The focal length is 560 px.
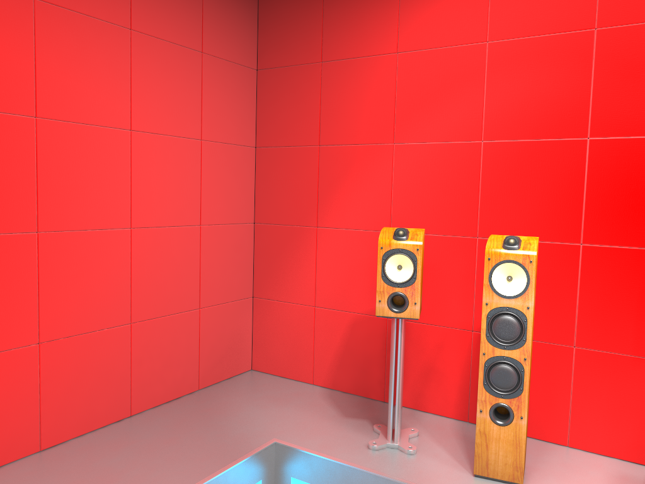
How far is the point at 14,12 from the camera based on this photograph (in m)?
2.31

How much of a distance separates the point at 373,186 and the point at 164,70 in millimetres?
1311

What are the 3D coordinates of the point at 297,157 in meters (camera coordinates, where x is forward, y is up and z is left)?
(3.51, 0.53, 0.16)

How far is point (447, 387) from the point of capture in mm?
3061

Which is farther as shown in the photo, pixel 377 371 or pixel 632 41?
pixel 377 371

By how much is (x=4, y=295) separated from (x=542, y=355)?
2502mm

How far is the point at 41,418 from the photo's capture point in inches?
99.9

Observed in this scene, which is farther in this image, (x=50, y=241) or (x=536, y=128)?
(x=536, y=128)

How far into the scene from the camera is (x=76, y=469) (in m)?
2.40

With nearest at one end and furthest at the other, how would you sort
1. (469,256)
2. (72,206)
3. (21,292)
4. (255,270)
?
(21,292) → (72,206) → (469,256) → (255,270)

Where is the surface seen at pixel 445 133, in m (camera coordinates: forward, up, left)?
(2.99, 0.58, -0.66)

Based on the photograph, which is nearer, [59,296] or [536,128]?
[59,296]

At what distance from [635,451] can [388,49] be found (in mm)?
2382

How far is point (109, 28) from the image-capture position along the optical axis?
8.85 ft

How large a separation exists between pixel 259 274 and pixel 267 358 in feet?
1.84

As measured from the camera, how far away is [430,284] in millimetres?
3082

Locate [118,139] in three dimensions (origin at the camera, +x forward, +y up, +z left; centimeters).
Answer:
(278, 51, 102)

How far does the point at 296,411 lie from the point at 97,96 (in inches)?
76.0

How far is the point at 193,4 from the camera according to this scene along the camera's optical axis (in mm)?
3142

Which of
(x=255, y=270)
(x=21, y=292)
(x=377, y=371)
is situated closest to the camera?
(x=21, y=292)

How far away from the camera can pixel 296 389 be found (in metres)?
3.45

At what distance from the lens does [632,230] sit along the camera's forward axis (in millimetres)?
2547

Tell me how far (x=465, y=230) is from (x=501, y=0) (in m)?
1.17
